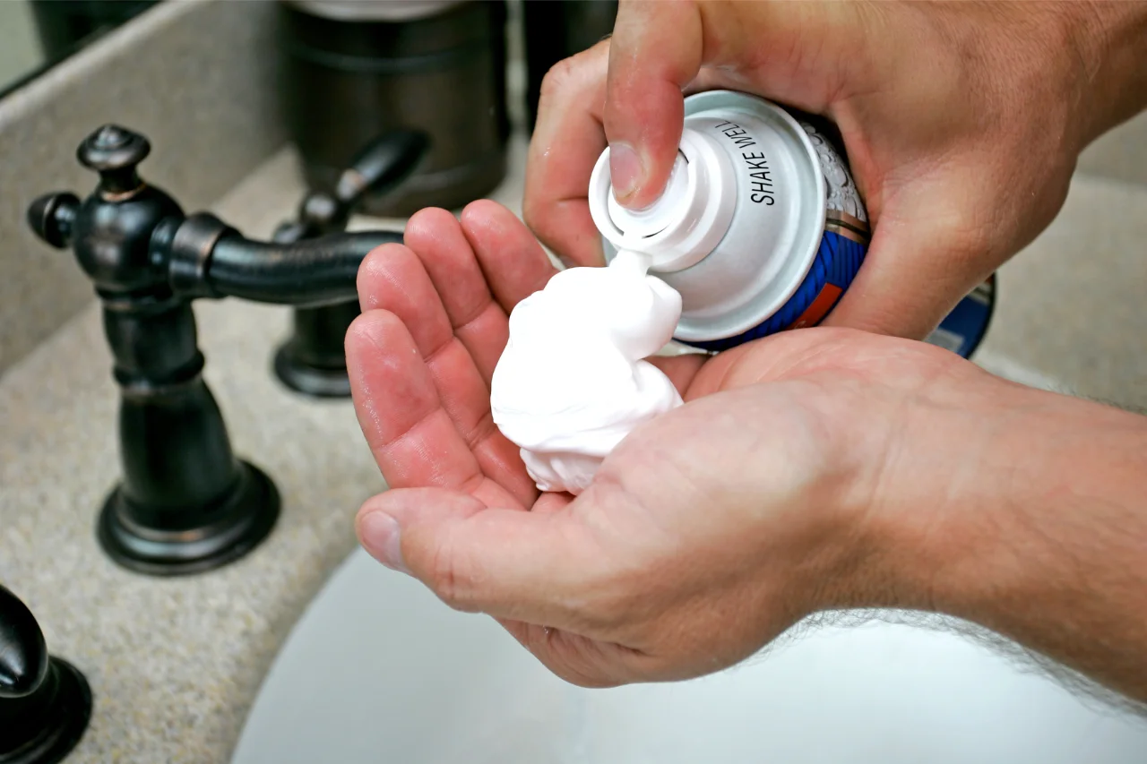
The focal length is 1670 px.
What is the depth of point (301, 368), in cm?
57.1
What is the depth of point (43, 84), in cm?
53.7
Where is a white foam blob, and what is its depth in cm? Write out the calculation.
Location: (584, 368)
Edges: (531, 476), (639, 253)
Span in pixels = sqrt((639 - 531)^2 + (476 - 253)^2) = 248 px
True span ≈ 6.1 cm
Distance from the camera = focal length * true span / span in pixels = 1670 * 6.1 / 248 = 41.1 cm
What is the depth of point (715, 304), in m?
0.43
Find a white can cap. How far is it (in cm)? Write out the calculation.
Location: (674, 209)
Edges: (605, 236), (736, 178)
Span in pixels = sqrt((736 - 605)^2 + (236 - 178)^2) = 143 px
True span ≈ 3.5 cm
Distance from the camera = focal length * true span / span in pixels = 1670 * 3.5 / 143 = 40.9 cm
